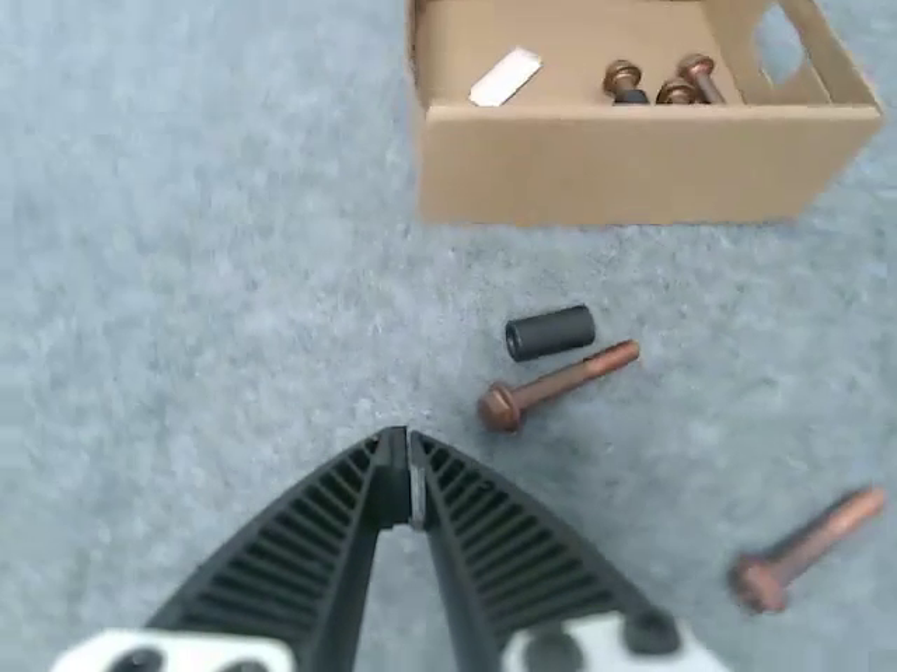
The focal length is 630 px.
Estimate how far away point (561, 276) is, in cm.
29.1
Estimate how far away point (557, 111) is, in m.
0.247
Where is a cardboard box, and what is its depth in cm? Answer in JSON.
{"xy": [630, 167], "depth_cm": 27.3}
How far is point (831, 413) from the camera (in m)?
0.266
